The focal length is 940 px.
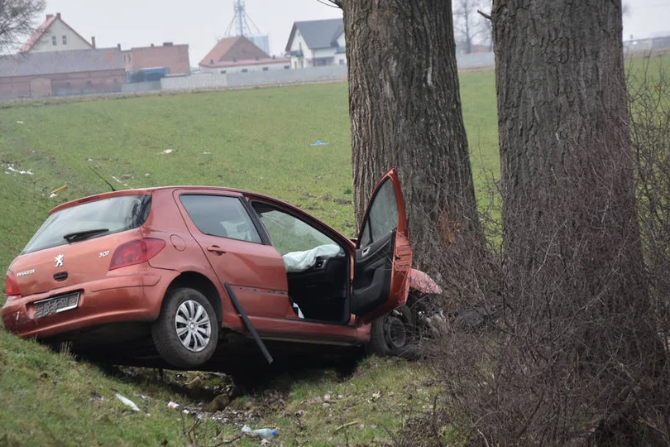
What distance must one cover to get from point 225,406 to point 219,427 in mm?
932

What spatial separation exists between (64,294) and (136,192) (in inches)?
41.1

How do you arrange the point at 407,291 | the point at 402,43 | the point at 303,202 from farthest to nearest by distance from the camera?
the point at 303,202 → the point at 402,43 → the point at 407,291

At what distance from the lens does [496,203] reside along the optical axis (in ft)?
22.2

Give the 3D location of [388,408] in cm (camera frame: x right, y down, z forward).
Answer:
(41, 141, 714)

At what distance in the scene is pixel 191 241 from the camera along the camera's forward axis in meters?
7.65

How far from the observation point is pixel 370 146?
10520 millimetres

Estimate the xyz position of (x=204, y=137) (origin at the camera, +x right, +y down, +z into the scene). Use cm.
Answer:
(-493, -324, 3557)

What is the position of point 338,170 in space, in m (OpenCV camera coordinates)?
(0.11, -1.52, 27.24)

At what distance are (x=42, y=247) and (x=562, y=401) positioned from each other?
456 cm

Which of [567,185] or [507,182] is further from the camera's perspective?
[507,182]

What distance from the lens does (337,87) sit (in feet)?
203

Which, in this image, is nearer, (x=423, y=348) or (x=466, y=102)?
(x=423, y=348)

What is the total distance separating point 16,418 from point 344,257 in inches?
158

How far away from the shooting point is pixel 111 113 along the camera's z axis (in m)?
45.8

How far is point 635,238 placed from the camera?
5582 millimetres

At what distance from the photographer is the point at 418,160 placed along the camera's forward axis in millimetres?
10269

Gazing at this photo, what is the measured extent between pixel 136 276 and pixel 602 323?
350cm

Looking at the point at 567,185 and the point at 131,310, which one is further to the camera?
the point at 131,310

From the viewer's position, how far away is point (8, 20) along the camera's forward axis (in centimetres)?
7011

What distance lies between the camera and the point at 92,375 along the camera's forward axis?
24.1 ft

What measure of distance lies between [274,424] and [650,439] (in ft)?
9.68

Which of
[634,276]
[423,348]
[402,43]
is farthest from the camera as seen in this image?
[402,43]
